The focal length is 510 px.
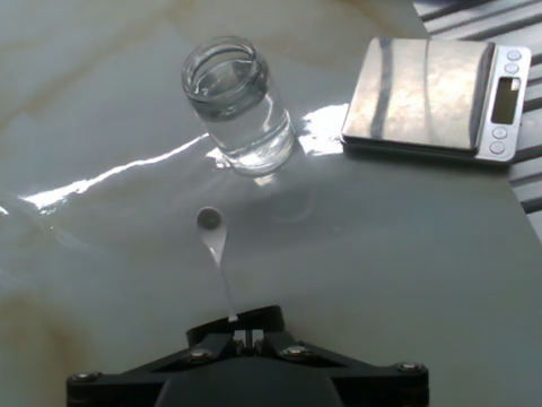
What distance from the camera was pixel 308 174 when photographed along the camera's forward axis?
41.8 cm

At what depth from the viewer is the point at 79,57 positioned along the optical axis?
57.5cm

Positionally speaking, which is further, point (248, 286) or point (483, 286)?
point (248, 286)

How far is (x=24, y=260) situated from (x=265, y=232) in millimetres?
232

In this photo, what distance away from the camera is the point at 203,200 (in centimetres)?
43.7

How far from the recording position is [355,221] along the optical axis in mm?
388

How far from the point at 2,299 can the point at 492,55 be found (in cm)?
46.1

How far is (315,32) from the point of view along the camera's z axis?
0.488 m

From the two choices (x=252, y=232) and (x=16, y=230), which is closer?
(x=252, y=232)

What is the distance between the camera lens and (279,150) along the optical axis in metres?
0.416

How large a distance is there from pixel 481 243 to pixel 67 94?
442 mm

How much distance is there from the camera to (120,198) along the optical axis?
465 millimetres

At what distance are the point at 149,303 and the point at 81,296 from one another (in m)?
0.066

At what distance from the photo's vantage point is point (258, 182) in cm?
42.9

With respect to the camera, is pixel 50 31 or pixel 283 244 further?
pixel 50 31

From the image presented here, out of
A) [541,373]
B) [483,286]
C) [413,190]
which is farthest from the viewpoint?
[413,190]

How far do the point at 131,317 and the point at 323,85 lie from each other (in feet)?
0.843

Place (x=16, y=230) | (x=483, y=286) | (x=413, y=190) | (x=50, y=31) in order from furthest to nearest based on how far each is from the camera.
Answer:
(x=50, y=31), (x=16, y=230), (x=413, y=190), (x=483, y=286)

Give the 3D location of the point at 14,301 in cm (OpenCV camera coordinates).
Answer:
(-22.7, 8.6, 44.7)

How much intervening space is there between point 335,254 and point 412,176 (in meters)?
0.084

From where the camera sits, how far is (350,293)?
14.35 inches

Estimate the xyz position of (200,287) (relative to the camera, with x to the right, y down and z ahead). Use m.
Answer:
(-0.056, 0.066, 0.400)

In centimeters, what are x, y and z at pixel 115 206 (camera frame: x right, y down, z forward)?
(-14.2, 0.3, 46.3)
